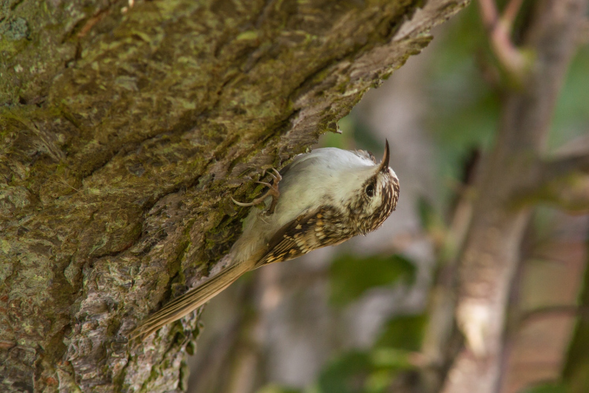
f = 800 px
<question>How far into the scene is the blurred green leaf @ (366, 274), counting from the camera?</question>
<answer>Roughly 47.3 centimetres from the viewpoint.</answer>
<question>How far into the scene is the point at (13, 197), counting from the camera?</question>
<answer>Roughly 24.2 centimetres from the viewpoint.</answer>
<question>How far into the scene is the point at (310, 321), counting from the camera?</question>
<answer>Roughly 59.3 centimetres from the viewpoint.</answer>
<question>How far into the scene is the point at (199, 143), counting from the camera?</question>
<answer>Roughly 23.2 centimetres from the viewpoint.</answer>
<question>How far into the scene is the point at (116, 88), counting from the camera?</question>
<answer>Roughly 22.1 centimetres from the viewpoint.</answer>
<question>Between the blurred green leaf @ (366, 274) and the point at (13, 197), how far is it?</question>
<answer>Straight line: 26.7 centimetres.</answer>
